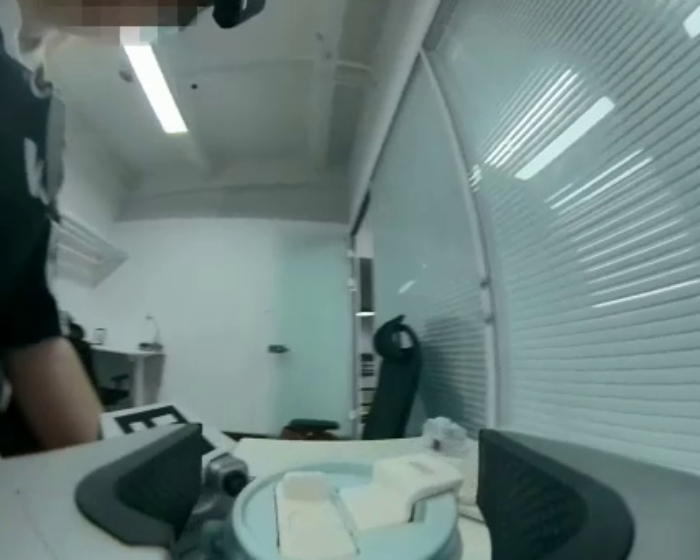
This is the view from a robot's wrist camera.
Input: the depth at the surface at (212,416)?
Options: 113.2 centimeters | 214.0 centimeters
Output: 214.0 centimeters
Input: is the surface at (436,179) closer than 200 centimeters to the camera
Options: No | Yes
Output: Yes
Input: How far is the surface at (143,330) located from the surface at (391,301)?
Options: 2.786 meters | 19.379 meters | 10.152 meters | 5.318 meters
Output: 2.786 meters
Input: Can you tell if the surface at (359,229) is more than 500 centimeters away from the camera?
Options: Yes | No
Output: No
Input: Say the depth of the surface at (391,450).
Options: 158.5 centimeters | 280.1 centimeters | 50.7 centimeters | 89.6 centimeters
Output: 50.7 centimeters
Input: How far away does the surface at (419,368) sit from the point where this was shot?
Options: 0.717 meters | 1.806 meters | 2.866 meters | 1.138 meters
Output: 0.717 meters
